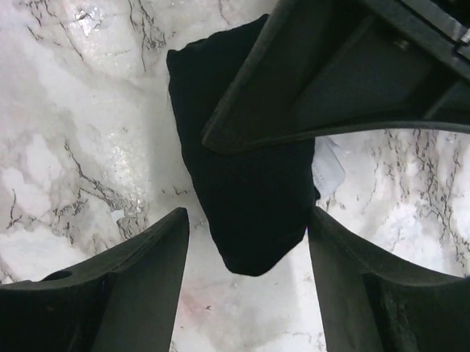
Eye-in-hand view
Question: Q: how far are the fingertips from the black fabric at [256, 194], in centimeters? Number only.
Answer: 1.1

